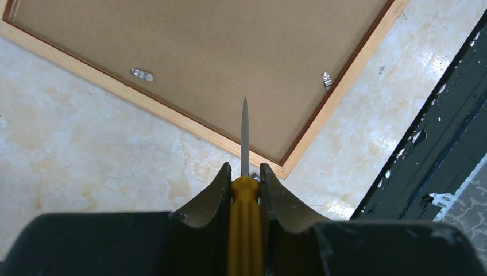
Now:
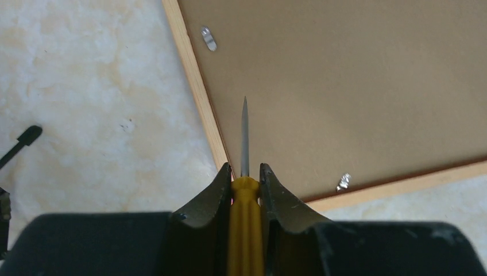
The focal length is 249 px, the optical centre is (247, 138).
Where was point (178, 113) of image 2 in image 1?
[43, 94]
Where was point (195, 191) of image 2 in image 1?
[96, 164]
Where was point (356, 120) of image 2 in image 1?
[207, 46]
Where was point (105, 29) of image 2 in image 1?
out of view
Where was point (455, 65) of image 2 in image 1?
out of view
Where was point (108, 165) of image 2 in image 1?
[0, 167]
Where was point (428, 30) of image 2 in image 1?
out of view
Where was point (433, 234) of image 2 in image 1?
on the gripper
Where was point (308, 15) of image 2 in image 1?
out of view
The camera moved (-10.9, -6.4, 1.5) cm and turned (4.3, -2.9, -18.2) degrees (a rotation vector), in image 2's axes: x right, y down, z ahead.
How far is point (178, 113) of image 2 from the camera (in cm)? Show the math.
Match in image 1: (43, 94)
Lens distortion: small
Corrected for the turn = (43, 94) rotated by (-4.3, 2.9, 18.2) degrees = (86, 58)
Disparity in x = 86 - 178 = -92 px
Pixels from centre = 86 - 247 = -161 px
Depth = (focal length * move right - pixels from centre * move ahead) / disparity = (249 * (-10.9) - (-161) * 1.5) / (-92) = (-2714.1 - (-241.5)) / (-92) = -2472.6 / (-92) = 26.9 cm
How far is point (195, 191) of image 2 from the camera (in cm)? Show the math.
Match in image 1: (96, 164)
Lens distortion: small
Corrected for the turn = (96, 164) rotated by (-4.3, 2.9, 18.2) degrees = (109, 136)
Disparity in x = 109 - 195 = -86 px
Pixels from centre = 109 - 247 = -138 px
Depth = (focal length * move right - pixels from centre * move ahead) / disparity = (249 * (-10.9) - (-138) * 1.5) / (-86) = (-2714.1 - (-207)) / (-86) = -2507.1 / (-86) = 29.2 cm
